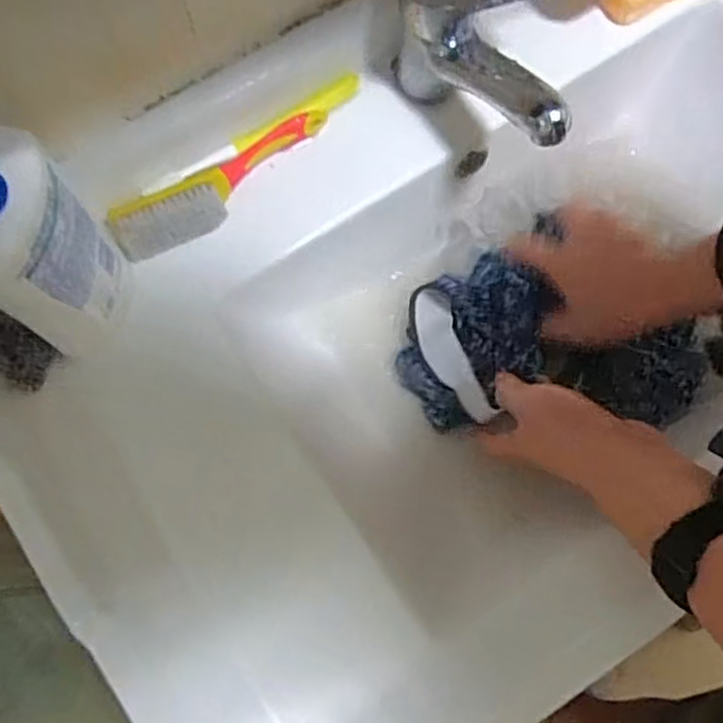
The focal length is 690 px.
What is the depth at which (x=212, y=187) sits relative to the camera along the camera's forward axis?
1.617 ft

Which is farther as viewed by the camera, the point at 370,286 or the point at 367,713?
the point at 370,286

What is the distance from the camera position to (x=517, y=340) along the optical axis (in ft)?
1.913

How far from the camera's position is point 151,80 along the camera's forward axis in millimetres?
475

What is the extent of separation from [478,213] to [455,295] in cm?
7.7

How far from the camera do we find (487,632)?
46.0cm

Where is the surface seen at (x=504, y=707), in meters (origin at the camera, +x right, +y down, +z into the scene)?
(0.091, 0.220, 0.428)

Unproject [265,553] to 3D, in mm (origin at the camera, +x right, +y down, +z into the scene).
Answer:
(-66, 132, 472)

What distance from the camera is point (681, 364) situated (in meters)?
0.542

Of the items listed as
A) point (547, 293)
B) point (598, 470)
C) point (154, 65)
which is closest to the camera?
point (598, 470)

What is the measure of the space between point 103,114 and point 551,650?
0.464m

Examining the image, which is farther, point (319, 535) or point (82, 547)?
point (319, 535)

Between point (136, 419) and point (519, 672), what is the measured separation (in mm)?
309

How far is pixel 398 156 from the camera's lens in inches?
26.10

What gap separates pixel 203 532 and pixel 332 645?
0.115 meters

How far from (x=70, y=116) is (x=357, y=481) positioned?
0.313 meters

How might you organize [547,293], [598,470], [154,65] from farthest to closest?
[547,293], [154,65], [598,470]

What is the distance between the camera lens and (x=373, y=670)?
44.0 cm

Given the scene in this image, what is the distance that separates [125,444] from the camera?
1.557 feet

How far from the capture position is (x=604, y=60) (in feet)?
1.895

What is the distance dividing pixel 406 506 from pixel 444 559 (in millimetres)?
48

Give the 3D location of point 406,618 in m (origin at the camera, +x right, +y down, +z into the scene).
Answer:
(0.031, 0.175, 0.464)

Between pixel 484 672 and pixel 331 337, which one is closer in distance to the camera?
pixel 484 672
